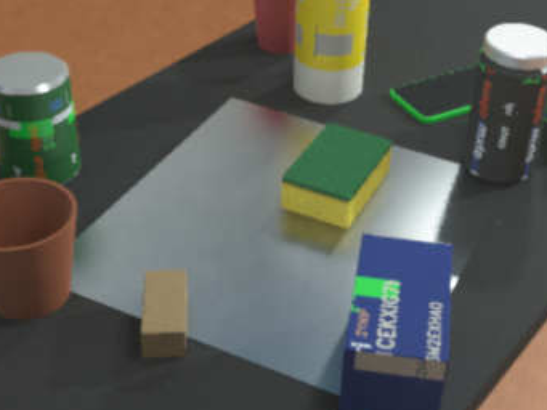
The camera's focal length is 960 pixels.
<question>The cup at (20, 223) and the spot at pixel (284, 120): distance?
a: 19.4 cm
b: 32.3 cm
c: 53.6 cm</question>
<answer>b</answer>
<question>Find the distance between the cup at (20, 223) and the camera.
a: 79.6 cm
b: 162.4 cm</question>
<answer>a</answer>
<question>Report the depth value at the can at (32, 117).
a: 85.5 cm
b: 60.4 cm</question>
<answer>a</answer>
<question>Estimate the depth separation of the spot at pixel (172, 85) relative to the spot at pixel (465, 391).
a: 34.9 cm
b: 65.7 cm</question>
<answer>a</answer>
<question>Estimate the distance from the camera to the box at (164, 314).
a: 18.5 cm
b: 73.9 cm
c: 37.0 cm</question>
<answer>b</answer>
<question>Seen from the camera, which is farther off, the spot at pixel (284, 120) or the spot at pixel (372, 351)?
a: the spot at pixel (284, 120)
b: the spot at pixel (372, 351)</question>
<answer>a</answer>
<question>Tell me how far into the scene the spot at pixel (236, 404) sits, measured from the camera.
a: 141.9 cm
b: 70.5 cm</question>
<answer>b</answer>
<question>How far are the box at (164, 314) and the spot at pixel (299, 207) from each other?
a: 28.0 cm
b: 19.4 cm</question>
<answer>b</answer>
